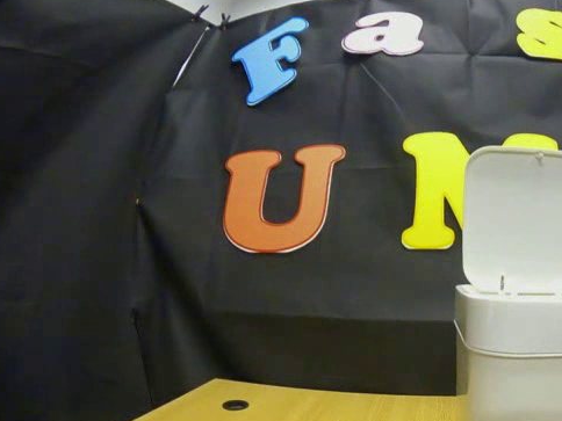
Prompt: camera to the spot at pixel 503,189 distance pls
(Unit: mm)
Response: Somewhere near 371mm.

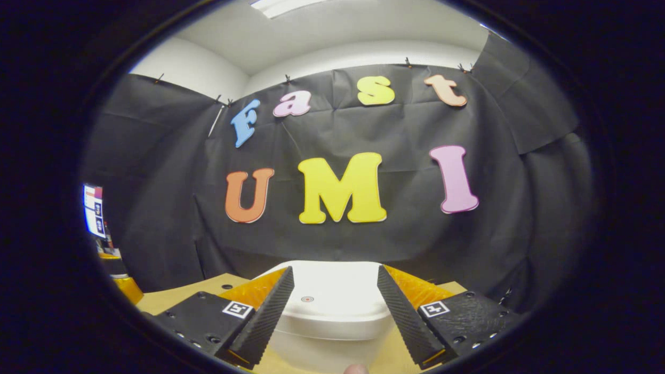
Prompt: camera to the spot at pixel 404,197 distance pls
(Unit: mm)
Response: Somewhere near 598mm.

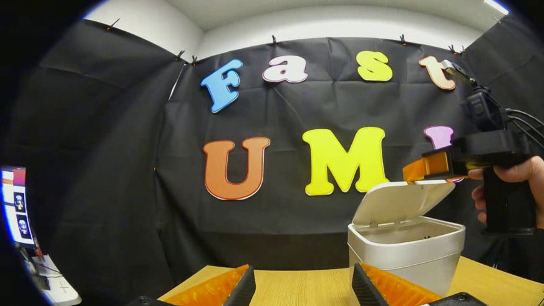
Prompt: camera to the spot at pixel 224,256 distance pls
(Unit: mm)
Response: Somewhere near 696mm.

